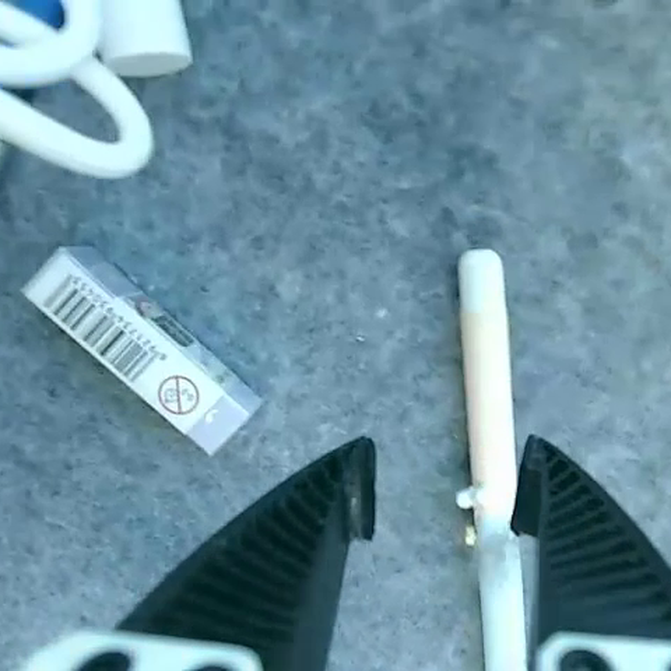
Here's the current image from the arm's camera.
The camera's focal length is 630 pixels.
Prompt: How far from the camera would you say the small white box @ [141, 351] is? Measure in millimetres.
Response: 149 mm

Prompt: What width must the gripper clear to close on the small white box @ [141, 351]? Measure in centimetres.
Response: 1.9 cm

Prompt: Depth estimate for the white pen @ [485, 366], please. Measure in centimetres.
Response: 16.6 cm

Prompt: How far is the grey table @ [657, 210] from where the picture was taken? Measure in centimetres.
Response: 16.6 cm

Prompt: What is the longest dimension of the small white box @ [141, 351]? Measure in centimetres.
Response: 5.8 cm

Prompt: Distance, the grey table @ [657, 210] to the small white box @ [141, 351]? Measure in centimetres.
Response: 13.4 cm

